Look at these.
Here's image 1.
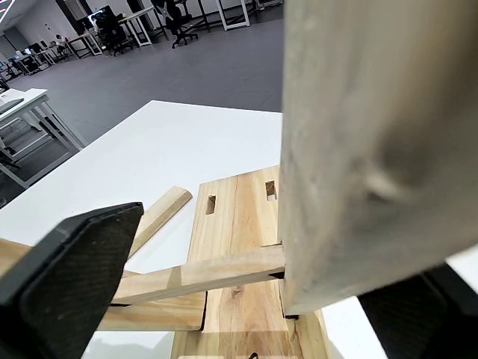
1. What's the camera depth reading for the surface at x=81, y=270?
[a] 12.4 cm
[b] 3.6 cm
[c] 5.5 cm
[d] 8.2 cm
[c] 5.5 cm
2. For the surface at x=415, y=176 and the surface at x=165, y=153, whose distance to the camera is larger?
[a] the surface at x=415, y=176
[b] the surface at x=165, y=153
[b] the surface at x=165, y=153
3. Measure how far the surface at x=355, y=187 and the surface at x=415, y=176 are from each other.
1.0 cm
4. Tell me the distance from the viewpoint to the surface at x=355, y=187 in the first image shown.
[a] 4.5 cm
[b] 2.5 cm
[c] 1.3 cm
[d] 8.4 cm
[a] 4.5 cm
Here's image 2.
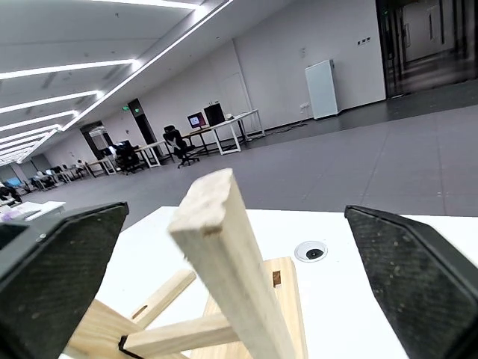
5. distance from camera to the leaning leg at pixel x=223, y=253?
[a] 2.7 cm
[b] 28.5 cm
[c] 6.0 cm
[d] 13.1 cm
[c] 6.0 cm
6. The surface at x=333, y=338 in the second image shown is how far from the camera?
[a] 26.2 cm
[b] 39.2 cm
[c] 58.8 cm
[a] 26.2 cm
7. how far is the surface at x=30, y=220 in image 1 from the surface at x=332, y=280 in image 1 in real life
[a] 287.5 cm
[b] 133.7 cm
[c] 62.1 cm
[c] 62.1 cm
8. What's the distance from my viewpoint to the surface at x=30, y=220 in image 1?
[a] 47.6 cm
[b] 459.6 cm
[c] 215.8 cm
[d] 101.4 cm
[a] 47.6 cm
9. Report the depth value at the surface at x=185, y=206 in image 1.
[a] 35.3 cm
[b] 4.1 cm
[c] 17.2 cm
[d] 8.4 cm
[a] 35.3 cm
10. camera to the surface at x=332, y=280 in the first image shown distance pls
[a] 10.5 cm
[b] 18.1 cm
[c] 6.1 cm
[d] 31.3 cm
[c] 6.1 cm
